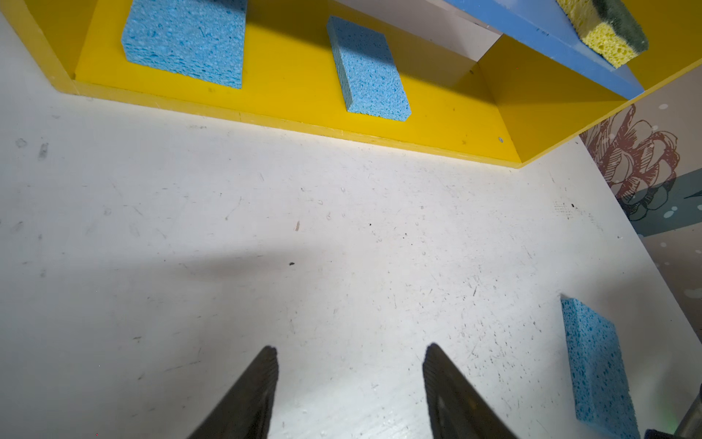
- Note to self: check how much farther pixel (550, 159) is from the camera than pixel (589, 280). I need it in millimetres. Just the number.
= 95
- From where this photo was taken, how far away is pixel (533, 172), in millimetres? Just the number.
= 402
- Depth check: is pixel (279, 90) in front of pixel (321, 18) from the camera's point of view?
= yep
